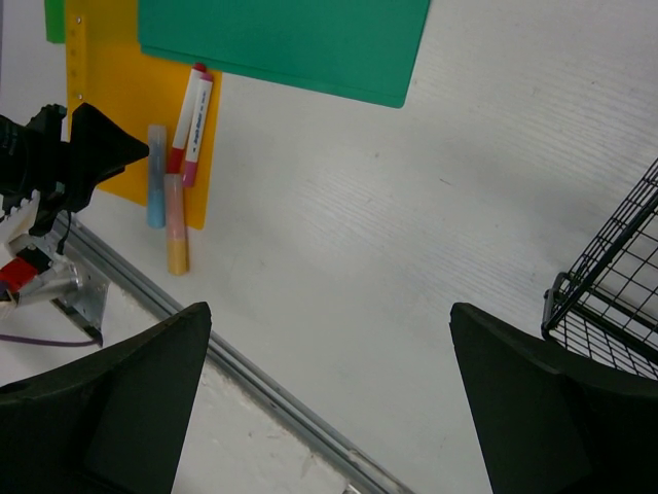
Input: State how much farther from the camera the spot at 25,296 is than the metal rail near 257,381.
A) 8cm
B) 21cm
C) 13cm
Output: A
Input: Which has the lower depth value, the spot at 346,47 or the spot at 99,301?
A) the spot at 346,47
B) the spot at 99,301
Output: A
Input: Depth check: which is nearer the camera, the spot at 145,198 or the spot at 246,234?
A) the spot at 145,198
B) the spot at 246,234
Output: B
Input: Please tell me the depth of the spot at 154,232 as seen from the camera.
A) 50cm
B) 104cm
Output: A
Input: How far is the spot at 157,165 from me, looking through this camera?
A) 229cm
B) 78cm
C) 134cm
D) 46cm
Output: D
